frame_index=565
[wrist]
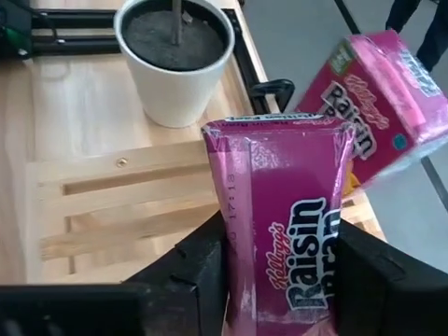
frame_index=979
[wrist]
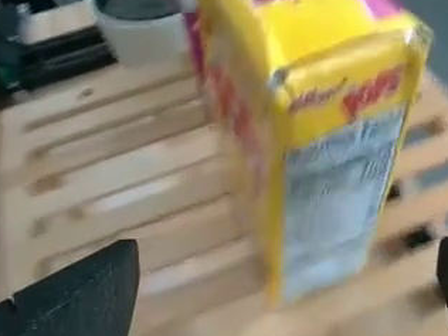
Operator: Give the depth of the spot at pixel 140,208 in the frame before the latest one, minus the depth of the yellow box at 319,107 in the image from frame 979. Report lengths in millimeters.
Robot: 113
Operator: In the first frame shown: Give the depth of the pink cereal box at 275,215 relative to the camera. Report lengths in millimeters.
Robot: 78
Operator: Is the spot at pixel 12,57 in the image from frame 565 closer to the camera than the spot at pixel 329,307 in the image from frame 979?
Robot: No.
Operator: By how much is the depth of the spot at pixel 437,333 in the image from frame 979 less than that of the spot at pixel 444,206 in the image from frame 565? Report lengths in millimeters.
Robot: 1304
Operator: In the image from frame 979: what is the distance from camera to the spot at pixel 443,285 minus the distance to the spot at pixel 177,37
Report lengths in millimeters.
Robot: -315
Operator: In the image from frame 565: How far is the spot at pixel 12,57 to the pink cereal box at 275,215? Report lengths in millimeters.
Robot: 492
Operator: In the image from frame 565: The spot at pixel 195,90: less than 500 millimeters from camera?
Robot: Yes.
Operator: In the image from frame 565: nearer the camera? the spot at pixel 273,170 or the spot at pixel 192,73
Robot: spot at pixel 273,170
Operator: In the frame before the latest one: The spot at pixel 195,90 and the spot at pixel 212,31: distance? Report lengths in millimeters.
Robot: 87
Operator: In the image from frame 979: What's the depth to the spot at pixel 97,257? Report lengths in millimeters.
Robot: 94
